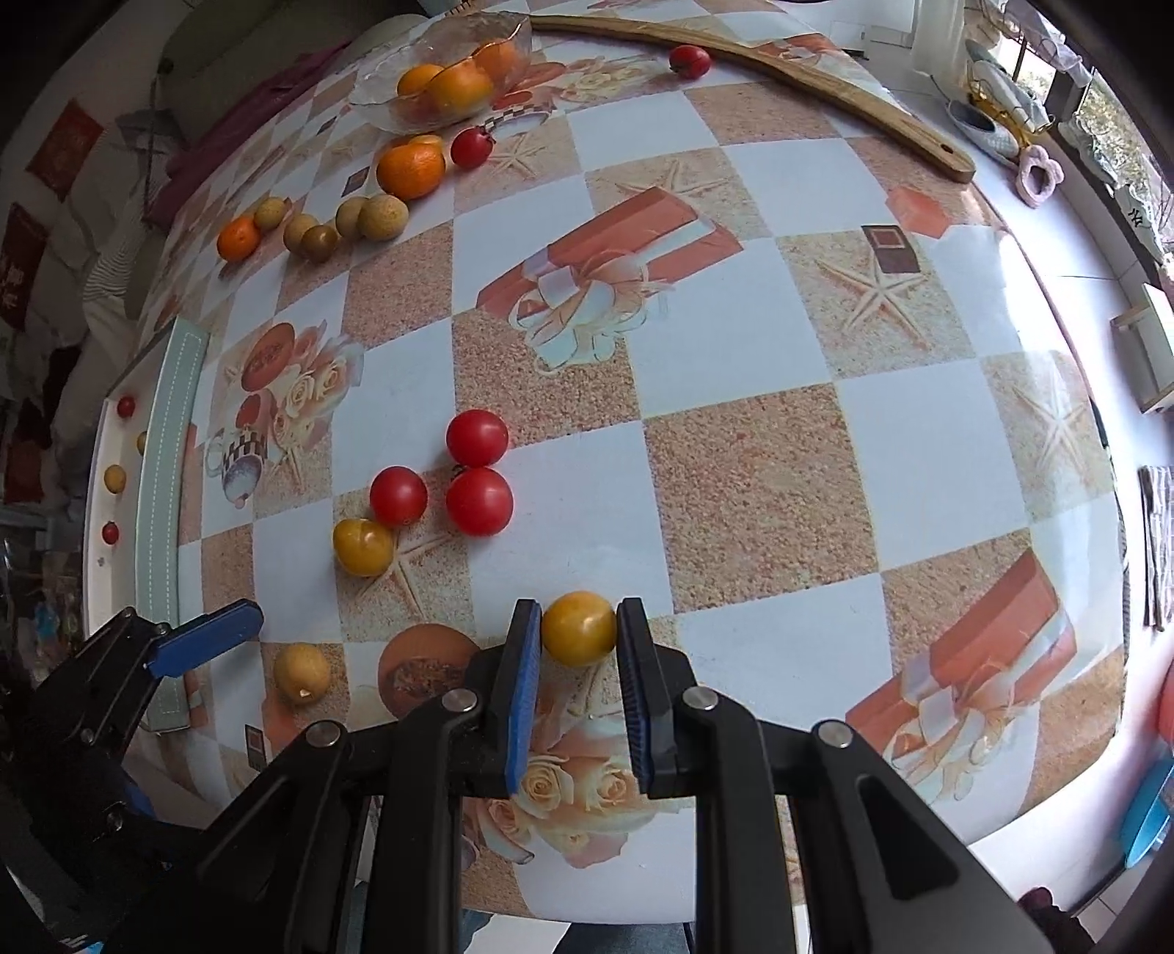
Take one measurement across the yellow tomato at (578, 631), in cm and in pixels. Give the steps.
Actual span ≈ 2.1 cm
Edges: (578, 591), (578, 668)
Span in the image = 668 - 591 = 77 px
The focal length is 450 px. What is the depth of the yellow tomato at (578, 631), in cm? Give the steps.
Depth = focal length * actual span / span in the image = 450 * 2.1 / 77 = 12.3 cm
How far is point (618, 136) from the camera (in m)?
0.165
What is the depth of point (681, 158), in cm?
15.4
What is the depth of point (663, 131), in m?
0.159
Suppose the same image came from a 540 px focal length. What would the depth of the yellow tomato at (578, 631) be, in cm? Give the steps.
Depth = focal length * actual span / span in the image = 540 * 2.1 / 77 = 14.7 cm
